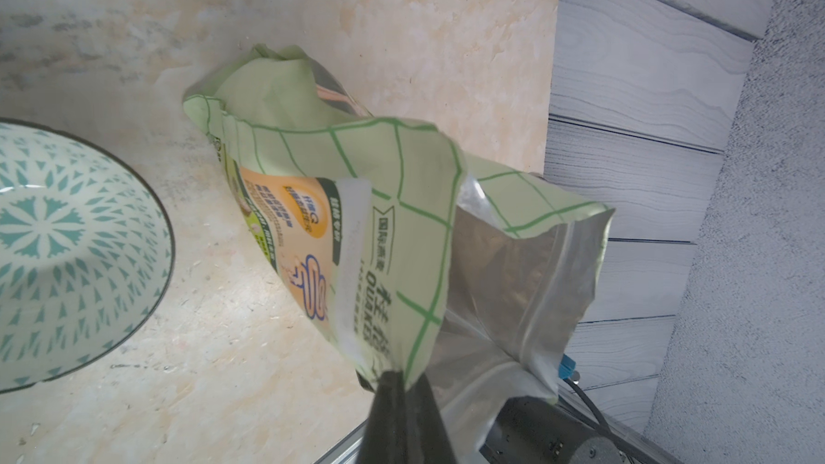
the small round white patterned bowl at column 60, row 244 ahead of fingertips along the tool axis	8 centimeters
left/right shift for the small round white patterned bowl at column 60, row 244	Left by 19 centimeters
